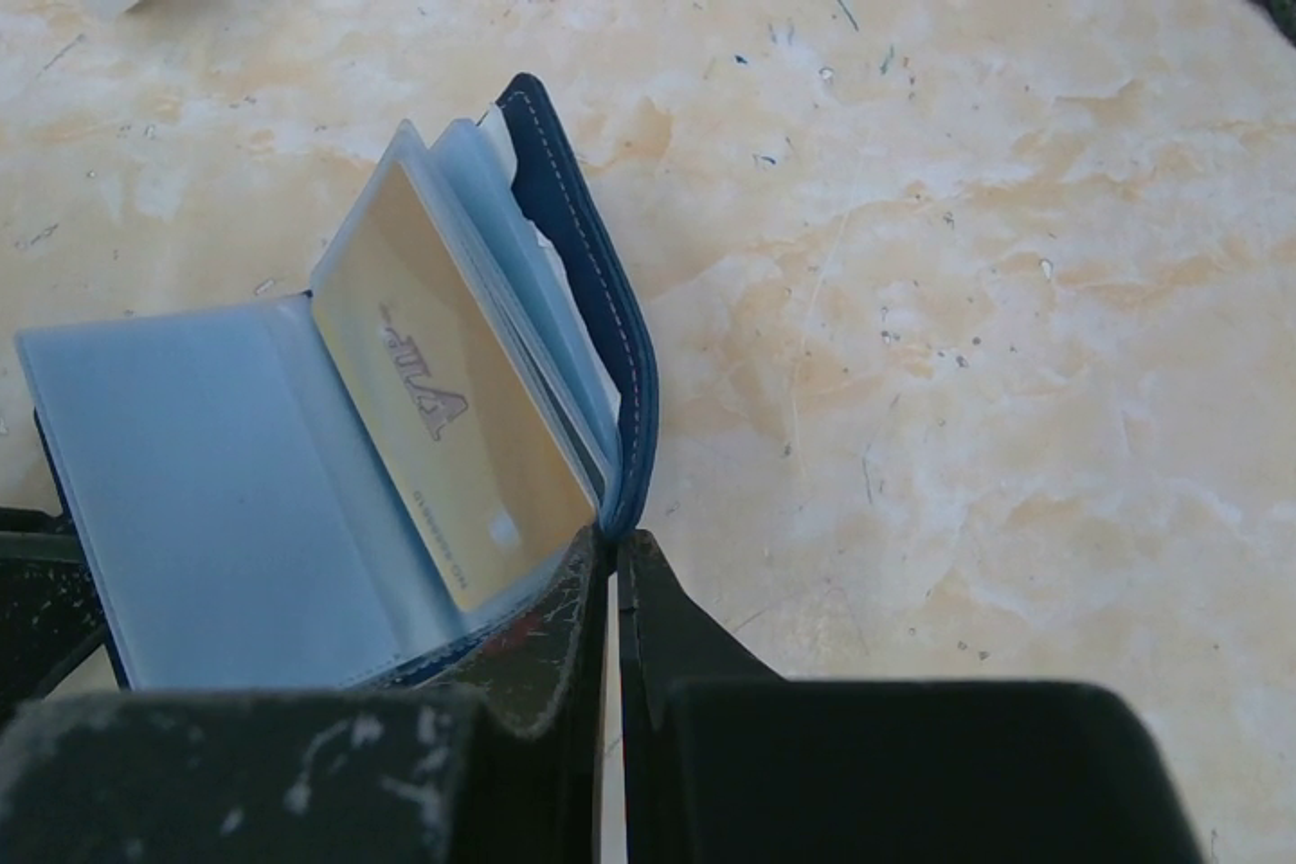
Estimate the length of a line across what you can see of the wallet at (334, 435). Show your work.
Physical size ≈ 12.5 cm
Opposite edges: (83, 544), (637, 306)
Size in pixels = √((637 - 83)² + (544 - 306)²) = 603 px
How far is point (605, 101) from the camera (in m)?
0.223
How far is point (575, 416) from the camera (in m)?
0.149
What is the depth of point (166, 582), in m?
0.164
